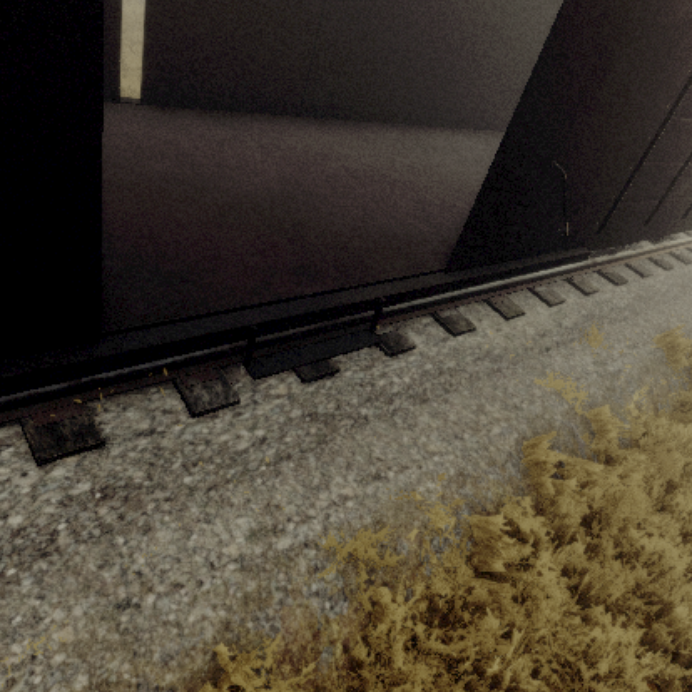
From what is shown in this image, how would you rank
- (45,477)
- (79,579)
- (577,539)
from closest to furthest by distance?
(79,579) < (45,477) < (577,539)

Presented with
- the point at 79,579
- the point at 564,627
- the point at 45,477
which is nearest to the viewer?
the point at 79,579

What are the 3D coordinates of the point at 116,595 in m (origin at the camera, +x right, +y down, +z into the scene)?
(-1.35, 1.47, 3.37)

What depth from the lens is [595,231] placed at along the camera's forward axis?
5933 millimetres

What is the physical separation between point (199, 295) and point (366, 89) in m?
4.82

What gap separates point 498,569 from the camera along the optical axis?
4.28 meters

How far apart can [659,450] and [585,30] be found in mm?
4381

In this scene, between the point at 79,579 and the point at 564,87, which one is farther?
the point at 564,87

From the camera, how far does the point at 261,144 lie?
5.60 metres

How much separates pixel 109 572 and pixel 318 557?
1.33 meters

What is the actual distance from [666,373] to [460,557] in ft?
15.7

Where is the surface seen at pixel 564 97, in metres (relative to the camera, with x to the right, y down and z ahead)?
(1.66, -1.89, 3.86)

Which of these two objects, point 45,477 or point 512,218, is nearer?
point 45,477

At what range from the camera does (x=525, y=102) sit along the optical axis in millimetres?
3640

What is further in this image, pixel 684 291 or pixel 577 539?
pixel 684 291

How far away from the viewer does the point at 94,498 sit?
3.69 m

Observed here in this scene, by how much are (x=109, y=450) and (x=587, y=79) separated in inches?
176

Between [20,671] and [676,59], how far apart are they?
21.1 feet

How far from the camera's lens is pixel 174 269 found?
140 inches

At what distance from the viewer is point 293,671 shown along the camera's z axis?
353 centimetres

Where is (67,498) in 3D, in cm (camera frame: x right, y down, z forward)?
(-176, 97, 362)

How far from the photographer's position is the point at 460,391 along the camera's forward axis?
5646mm

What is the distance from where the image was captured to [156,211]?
4042 millimetres
